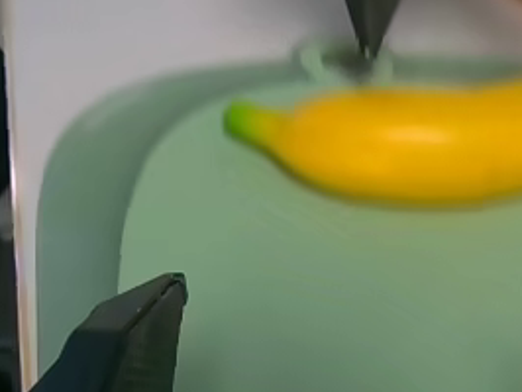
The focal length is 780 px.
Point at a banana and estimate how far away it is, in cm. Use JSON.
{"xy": [407, 146], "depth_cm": 22.8}
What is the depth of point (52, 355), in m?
0.187
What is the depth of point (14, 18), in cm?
29.8
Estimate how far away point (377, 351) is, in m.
0.198
